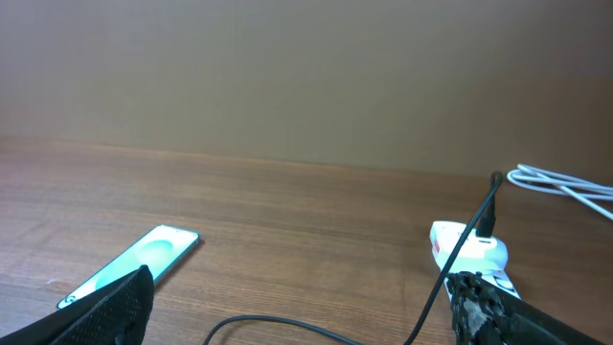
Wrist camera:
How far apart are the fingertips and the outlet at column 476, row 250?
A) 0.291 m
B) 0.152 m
A

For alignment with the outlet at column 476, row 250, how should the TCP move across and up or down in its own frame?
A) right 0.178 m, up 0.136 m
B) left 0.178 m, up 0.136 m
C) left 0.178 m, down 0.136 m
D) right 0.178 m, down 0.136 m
D

